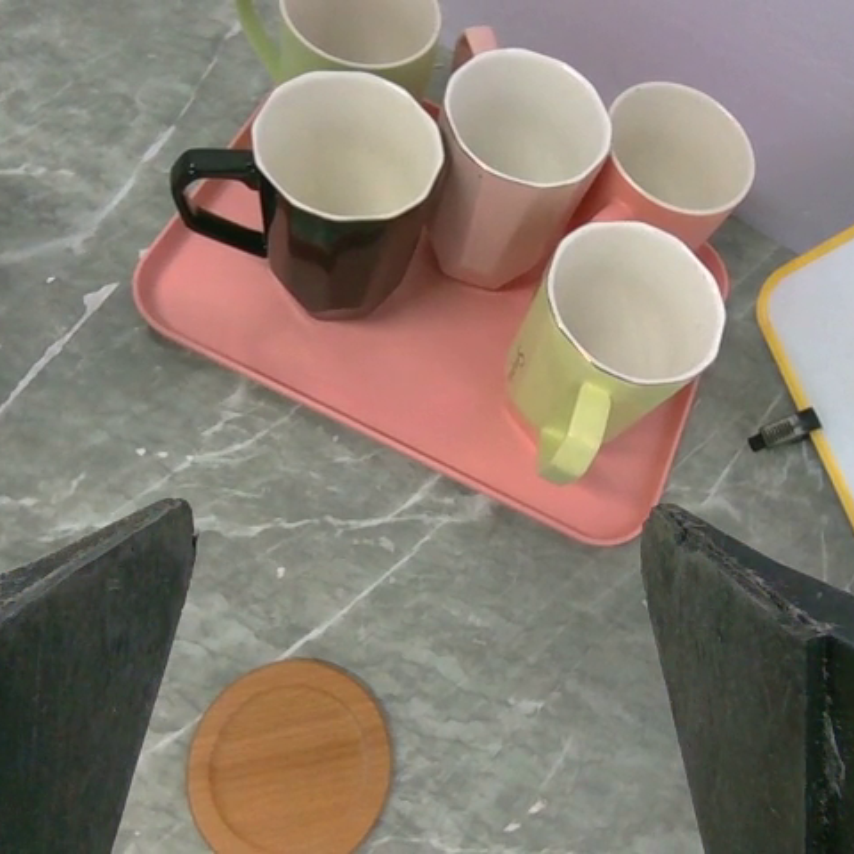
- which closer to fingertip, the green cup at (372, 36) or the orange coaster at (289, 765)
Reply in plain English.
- The orange coaster is closer.
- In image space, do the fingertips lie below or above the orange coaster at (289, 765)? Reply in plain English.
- In the image, the fingertips are above the orange coaster at (289, 765).
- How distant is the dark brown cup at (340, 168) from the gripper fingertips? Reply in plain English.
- 25.9 cm.
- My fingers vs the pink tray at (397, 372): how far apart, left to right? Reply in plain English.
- Estimate: 2.2 cm to the left.
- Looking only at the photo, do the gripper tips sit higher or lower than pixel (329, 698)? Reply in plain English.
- The gripper tips are higher in the photo.
